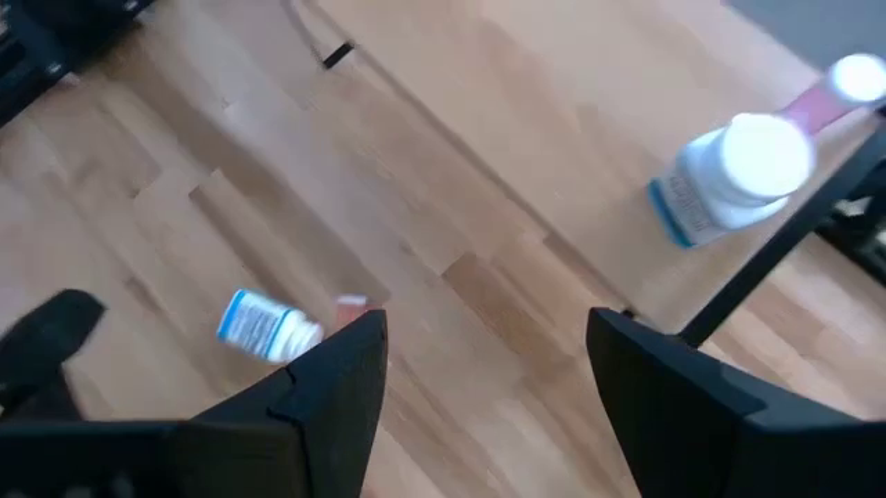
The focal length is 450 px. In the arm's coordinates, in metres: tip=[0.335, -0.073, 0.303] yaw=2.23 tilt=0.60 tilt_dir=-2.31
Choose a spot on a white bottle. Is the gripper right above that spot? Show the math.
White bottle: at (266, 327)
Spot straight below the gripper: (503, 347)
Offset right in the image ~ -0.207 m
Offset up in the image ~ 0.015 m
Image right, in the arm's axes = (cos(yaw), sin(yaw)) = (cos(2.23), sin(2.23)) = (-0.612, 0.790)
Image up, in the arm's axes = (-sin(yaw), cos(yaw)) = (-0.790, -0.612)
Move = offset right * image right + offset up * image up = -0.207 * (-0.612, 0.790) + 0.015 * (-0.790, -0.612) = (0.115, -0.173) m
New position = tip + move = (0.335, -0.073) + (0.115, -0.173) = (0.450, -0.246) m
Distance to move = sqrt(0.115**2 + (-0.173)**2) = 0.208 m
Lined up (within 0.02 m)? 0.208 >= 0.02, so no
